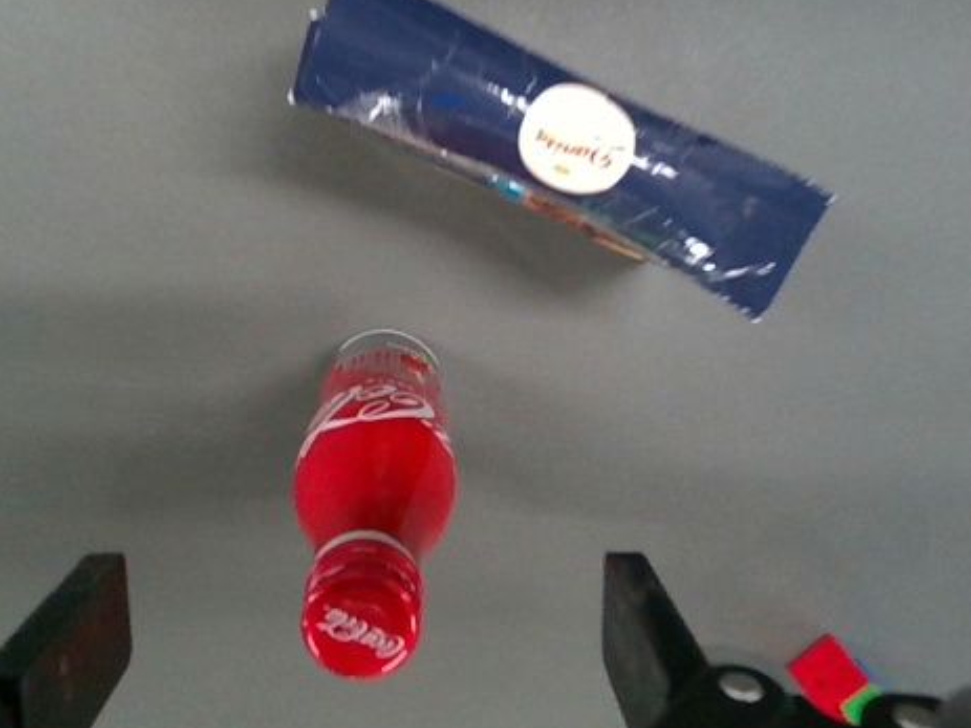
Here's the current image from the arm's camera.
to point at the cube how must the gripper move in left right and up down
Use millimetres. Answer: 206 mm right, then 149 mm down
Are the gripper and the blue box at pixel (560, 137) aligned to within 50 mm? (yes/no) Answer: no
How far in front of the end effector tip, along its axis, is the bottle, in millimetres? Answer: 67 mm
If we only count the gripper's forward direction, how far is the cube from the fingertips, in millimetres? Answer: 201 mm
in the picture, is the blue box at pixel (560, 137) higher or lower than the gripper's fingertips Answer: higher
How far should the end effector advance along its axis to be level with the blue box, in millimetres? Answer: 79 mm
